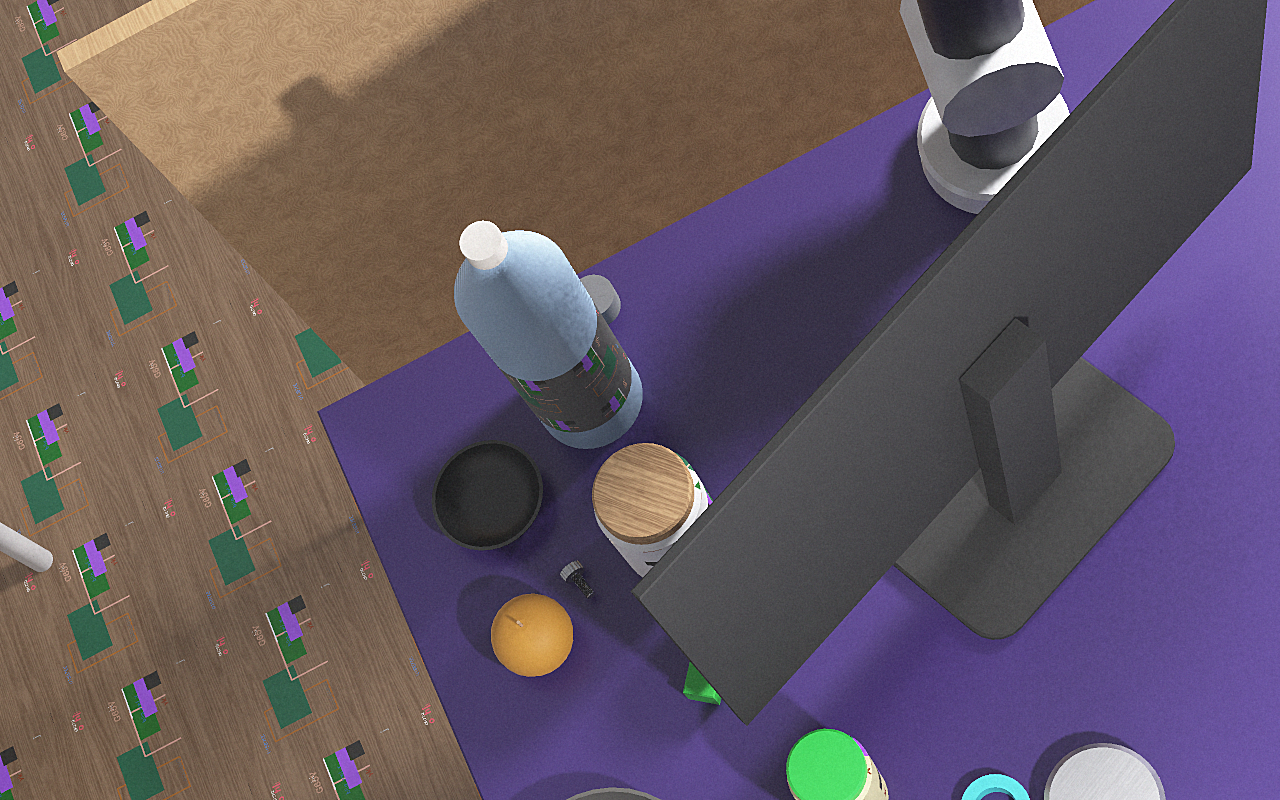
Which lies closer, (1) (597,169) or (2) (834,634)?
(2) (834,634)

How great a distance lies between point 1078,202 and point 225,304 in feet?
4.902

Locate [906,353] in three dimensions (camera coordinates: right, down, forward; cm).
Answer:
(16.0, -2.8, 126.5)

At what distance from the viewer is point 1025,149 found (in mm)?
1672

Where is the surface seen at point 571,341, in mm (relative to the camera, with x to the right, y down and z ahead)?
(-50, -43, 1541)

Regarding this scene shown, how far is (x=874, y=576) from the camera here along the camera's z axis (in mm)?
1510

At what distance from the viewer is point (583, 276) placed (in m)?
1.771

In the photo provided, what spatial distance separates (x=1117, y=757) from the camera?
1.501 metres

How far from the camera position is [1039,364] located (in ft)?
4.550

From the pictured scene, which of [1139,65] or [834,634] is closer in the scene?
[1139,65]

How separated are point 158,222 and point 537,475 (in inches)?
44.92

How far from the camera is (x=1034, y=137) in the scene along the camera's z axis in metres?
1.676

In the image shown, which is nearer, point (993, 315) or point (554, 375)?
point (993, 315)

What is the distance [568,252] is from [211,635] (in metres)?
0.685

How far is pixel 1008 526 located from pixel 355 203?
2.160ft

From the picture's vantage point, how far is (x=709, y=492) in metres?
1.678

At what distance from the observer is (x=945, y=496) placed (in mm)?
1516
